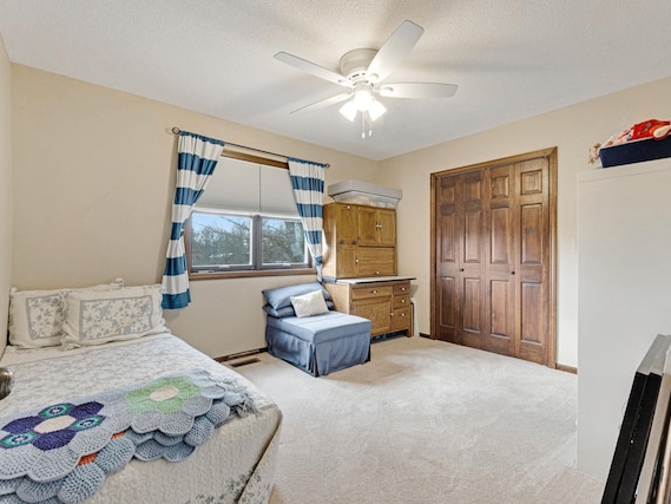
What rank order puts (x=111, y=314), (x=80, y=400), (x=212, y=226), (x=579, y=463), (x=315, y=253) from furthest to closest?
(x=315, y=253)
(x=212, y=226)
(x=111, y=314)
(x=579, y=463)
(x=80, y=400)

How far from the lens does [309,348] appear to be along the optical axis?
314 cm

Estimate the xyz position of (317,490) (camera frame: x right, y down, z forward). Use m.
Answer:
(-0.09, 1.19, 1.67)

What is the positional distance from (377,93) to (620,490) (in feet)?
8.82

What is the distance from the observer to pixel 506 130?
3695mm

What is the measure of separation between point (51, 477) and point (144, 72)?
2.72 m

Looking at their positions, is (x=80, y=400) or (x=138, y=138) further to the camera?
(x=138, y=138)

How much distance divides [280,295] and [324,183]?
1.64 m

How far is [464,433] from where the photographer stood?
215 cm

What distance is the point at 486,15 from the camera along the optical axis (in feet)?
6.53

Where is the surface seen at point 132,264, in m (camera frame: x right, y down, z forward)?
(-1.84, 0.12, 3.02)

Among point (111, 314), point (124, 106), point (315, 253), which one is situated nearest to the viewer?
point (111, 314)

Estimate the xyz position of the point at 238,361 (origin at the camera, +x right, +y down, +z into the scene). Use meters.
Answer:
(-1.02, 1.15, 3.50)

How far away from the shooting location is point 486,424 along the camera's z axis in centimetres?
227

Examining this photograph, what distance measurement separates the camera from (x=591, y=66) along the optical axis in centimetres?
253

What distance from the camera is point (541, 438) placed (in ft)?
6.85

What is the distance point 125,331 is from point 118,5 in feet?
6.98

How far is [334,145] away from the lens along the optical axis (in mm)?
4410

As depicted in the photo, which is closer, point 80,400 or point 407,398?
point 80,400

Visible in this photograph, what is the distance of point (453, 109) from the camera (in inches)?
129

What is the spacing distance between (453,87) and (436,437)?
231 centimetres

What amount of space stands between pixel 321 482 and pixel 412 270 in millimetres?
3321

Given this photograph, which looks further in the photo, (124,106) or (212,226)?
(212,226)
